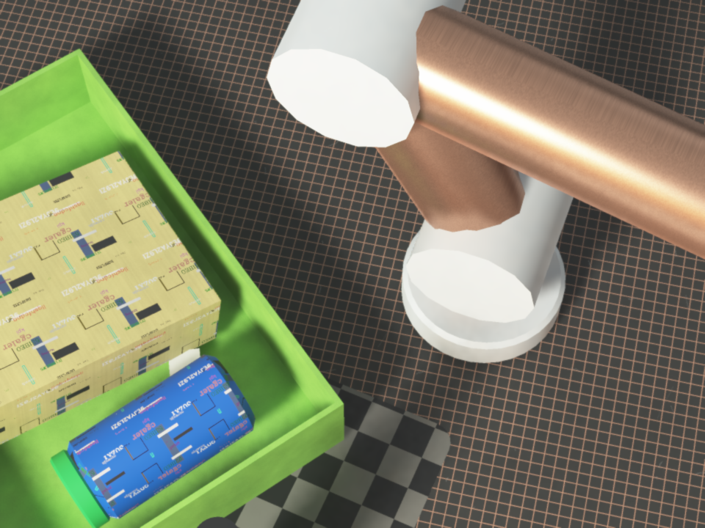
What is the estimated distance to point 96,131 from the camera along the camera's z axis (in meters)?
1.32

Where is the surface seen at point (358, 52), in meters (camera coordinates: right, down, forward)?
(0.004, -0.132, 0.923)

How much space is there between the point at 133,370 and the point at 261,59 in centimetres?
34.3

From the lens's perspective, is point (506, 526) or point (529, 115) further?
point (506, 526)

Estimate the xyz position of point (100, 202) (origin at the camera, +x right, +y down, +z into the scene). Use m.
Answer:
(-0.204, -0.050, 1.198)

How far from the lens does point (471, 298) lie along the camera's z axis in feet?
3.75

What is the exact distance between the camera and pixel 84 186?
1203mm

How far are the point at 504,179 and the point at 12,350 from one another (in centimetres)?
38.9

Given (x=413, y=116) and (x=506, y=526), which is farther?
(x=506, y=526)

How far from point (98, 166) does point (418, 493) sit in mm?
371

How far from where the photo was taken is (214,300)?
1.16 meters

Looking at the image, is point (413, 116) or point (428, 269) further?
point (428, 269)

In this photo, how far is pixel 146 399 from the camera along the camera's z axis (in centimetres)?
112.8

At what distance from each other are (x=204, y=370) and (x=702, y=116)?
0.52m

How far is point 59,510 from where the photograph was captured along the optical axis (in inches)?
45.59

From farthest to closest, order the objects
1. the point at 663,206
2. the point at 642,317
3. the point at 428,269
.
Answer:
the point at 642,317
the point at 428,269
the point at 663,206

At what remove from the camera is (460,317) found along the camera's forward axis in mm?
1200

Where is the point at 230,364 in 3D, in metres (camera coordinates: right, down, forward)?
(-0.100, 0.082, 1.215)

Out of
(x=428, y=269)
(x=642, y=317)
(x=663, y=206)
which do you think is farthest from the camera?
(x=642, y=317)

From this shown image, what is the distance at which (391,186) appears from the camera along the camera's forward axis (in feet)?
4.26

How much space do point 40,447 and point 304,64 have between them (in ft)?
1.39

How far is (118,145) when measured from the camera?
1313 mm

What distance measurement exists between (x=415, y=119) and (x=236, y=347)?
1.110 feet
